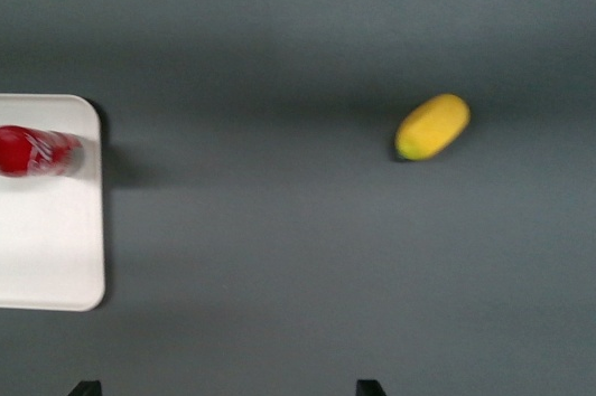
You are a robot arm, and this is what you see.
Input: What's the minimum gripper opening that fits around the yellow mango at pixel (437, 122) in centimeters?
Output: About 5.2 centimeters, judging by the image.
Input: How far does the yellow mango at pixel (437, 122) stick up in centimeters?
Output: I'd say 4.7 centimeters.
